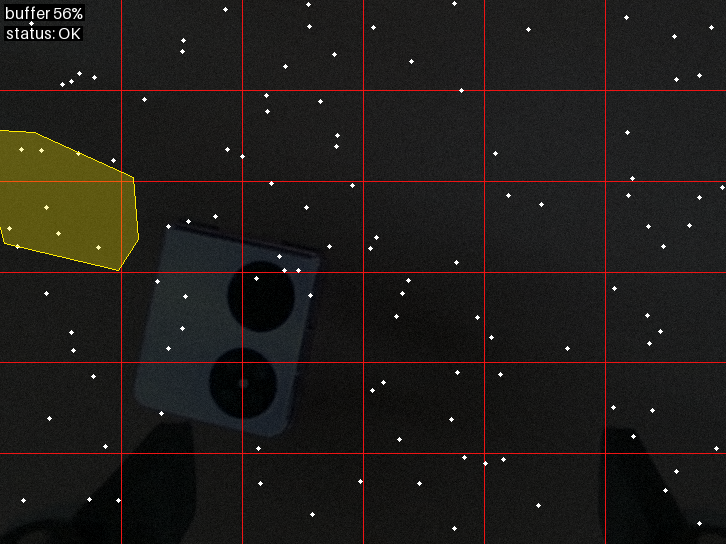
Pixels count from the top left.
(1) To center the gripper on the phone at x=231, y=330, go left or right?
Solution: left
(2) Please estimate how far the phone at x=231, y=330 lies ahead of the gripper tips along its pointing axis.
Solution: roughly 5.8 inches
